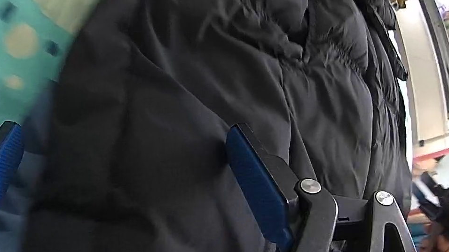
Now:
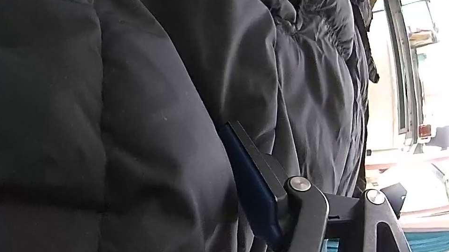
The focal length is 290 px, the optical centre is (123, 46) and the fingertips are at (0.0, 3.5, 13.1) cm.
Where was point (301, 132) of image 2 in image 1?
[315, 148]
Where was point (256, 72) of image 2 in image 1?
[266, 109]
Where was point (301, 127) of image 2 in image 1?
[316, 144]
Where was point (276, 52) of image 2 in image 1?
[284, 88]
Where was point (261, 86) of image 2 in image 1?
[272, 119]
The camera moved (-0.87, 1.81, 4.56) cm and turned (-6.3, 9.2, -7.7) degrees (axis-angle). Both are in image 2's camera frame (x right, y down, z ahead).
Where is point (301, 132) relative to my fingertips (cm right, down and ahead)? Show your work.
Same point in image 1: (315, 148)
Lens distortion: too large to triangulate
Depth ≈ 14.9 cm
Right of the camera ≈ 10.9 cm
Down from the camera ≈ 5.3 cm
Offset = (right, down, depth) − fingertips = (10.9, 5.3, 14.9) − (0.0, 3.5, 13.1) = (10.9, 1.8, 1.8) cm
Is that point where the fingertips would close? no
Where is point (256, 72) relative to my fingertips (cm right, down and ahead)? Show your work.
Same point in image 1: (266, 109)
Lens distortion: too large to triangulate
Depth ≈ 12.3 cm
Right of the camera ≈ 6.1 cm
Down from the camera ≈ 1.2 cm
Offset = (right, down, depth) − fingertips = (6.1, 1.2, 12.3) − (0.0, 3.5, 13.1) = (6.1, -2.3, -0.8) cm
Is that point where the fingertips would close? no
